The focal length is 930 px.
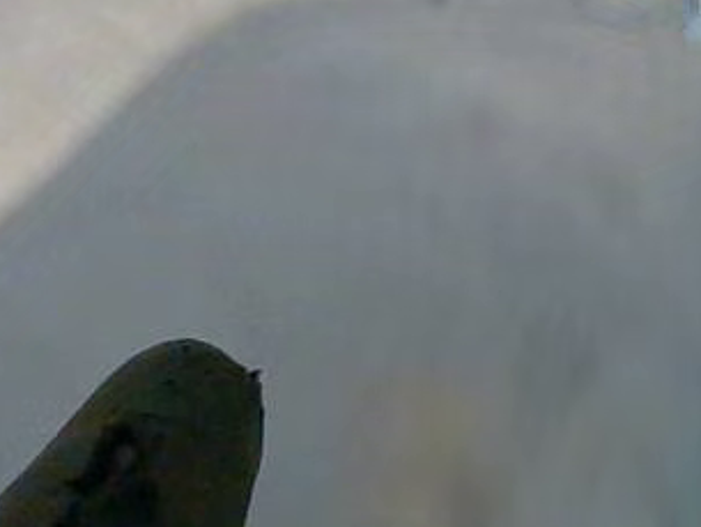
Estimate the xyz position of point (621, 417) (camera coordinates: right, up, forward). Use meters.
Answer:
(0.053, -0.030, 0.176)

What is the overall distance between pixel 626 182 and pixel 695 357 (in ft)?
0.150

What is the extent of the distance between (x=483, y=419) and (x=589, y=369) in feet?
0.096

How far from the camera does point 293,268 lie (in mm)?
187

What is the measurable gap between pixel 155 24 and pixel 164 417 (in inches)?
29.54

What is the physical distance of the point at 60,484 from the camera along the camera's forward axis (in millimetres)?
74

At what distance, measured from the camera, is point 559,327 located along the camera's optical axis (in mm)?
182

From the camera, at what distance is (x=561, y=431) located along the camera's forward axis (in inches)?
6.64

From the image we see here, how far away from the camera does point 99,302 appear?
0.637 feet

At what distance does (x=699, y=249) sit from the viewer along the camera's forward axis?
0.213 metres

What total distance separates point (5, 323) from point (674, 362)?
0.138 metres

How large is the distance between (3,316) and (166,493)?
0.442 feet

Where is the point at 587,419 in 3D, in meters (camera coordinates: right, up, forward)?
(0.045, -0.030, 0.172)

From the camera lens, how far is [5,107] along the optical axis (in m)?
0.725

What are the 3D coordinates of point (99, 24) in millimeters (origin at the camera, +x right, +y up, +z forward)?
(-204, 197, 829)

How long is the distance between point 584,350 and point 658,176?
0.204 feet

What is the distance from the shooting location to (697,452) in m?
0.183

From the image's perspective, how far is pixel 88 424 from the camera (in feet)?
0.275
